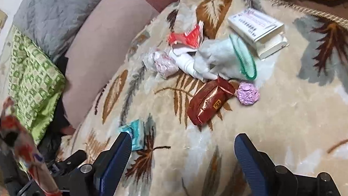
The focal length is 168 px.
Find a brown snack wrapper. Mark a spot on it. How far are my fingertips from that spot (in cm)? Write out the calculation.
Where the fingertips would meet: at (184, 136), depth ≈ 12.9 cm
Brown snack wrapper: at (208, 102), depth ≈ 21.3 cm
Forward = object depth - fingertip depth = 21.3 - 12.9 = 8.4 cm
Right of the fingertips ≈ 3.3 cm
Down from the fingertips ≈ -2.1 cm
Straight-line distance = √(forward² + right² + down²) = √(8.4² + 3.3² + (-2.1)²) = 9.3 cm
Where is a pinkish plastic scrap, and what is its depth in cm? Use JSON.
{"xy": [162, 65], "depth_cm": 30.3}
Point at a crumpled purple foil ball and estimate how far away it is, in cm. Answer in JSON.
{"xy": [248, 93], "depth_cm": 19.0}
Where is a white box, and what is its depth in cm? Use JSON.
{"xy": [258, 28], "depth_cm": 20.5}
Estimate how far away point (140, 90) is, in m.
0.380
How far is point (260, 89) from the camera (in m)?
0.198
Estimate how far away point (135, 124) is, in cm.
30.4
